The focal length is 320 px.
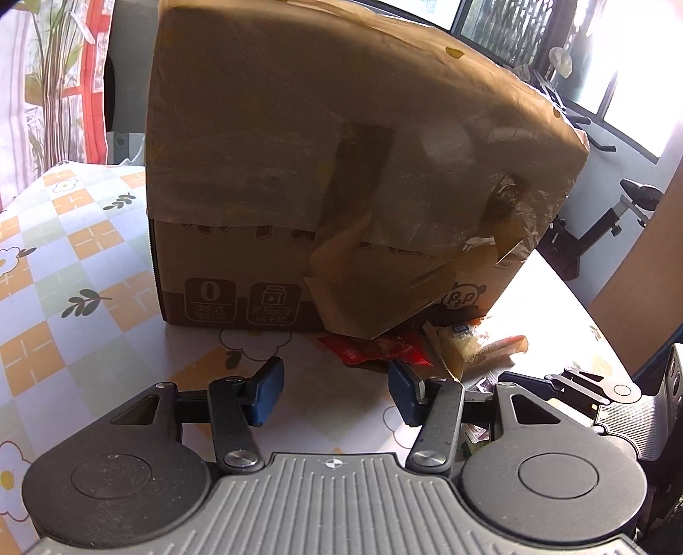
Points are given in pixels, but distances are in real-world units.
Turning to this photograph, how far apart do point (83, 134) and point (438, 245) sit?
2.347ft

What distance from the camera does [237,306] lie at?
0.218 metres

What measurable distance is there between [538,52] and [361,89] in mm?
2344

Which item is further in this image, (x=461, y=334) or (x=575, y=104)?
(x=575, y=104)

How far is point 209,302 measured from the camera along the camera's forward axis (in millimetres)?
210

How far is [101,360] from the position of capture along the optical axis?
181 mm

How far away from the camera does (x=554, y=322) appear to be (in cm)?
37.1

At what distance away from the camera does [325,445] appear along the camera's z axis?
0.190 meters

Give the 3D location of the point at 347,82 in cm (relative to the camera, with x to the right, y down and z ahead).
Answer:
(0.6, -9.6, 12.6)

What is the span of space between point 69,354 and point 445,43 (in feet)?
1.010

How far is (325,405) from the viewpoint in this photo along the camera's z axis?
21.2 centimetres

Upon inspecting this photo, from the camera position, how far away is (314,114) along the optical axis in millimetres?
136

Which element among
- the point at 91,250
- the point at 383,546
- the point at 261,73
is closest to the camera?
the point at 383,546

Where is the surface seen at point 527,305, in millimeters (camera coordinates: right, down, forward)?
(265, 21, 384)

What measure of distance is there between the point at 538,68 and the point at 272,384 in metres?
2.376

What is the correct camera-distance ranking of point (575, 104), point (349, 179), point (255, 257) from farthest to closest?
point (575, 104)
point (255, 257)
point (349, 179)

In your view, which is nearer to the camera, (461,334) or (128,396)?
(128,396)

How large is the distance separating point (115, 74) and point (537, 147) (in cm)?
147.9

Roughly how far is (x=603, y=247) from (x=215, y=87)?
1.600m

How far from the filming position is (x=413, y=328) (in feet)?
0.911

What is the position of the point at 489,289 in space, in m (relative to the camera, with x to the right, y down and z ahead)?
(0.139, -0.001, 0.264)

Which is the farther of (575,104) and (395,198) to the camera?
(575,104)

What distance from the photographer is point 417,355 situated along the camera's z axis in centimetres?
25.8
